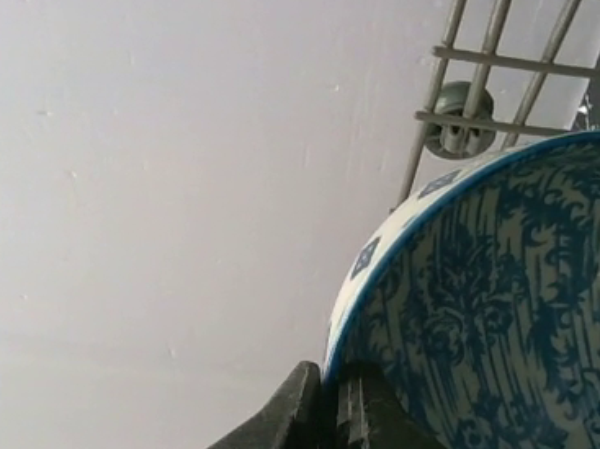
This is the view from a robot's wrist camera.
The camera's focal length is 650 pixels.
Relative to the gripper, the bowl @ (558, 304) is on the right.
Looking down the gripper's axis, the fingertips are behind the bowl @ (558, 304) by 27 millimeters.
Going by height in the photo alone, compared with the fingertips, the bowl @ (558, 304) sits higher.
